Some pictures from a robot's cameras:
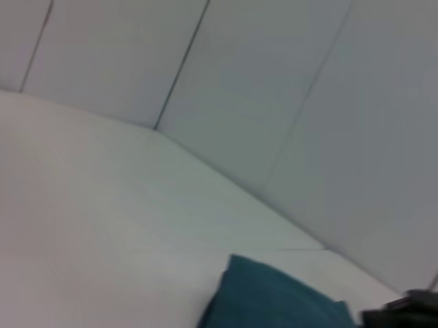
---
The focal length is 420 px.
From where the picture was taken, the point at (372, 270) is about 78.6 centimetres away.
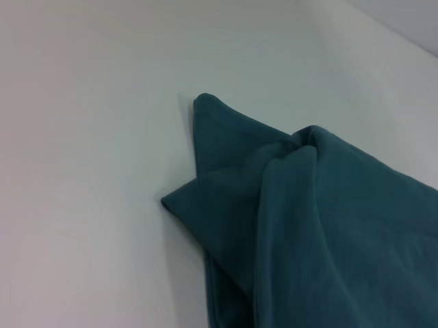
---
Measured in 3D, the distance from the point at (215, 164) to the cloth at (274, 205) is 6.8 centimetres.
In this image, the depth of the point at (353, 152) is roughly 33.6 centimetres.
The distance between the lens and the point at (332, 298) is 21.9 centimetres.
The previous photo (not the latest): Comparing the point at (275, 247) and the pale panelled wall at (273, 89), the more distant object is the pale panelled wall at (273, 89).
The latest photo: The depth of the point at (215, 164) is 29.7 centimetres.
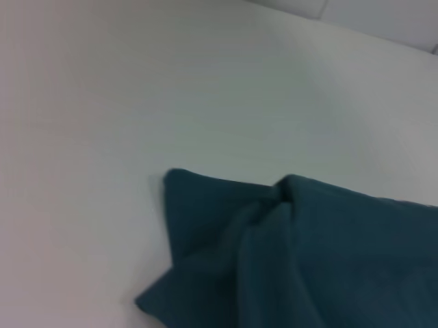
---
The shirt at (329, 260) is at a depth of 27.8 centimetres.
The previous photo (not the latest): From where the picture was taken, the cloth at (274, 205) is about 24.5 centimetres away.
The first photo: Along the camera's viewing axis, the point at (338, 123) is 86.8 centimetres out.
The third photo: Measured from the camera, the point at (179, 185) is 33.1 centimetres away.
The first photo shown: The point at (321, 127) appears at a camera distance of 89.2 centimetres.
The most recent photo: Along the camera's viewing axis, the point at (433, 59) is 107.8 centimetres out.
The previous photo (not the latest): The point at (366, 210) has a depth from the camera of 31.0 centimetres.
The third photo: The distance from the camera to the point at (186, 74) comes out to 51.7 centimetres.
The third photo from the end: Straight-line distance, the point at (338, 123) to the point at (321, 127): 3.8 centimetres.
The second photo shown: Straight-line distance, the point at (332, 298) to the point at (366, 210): 11.1 centimetres.
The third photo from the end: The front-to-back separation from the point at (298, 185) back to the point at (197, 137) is 20.4 centimetres.
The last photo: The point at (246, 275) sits 23.8 centimetres from the camera.
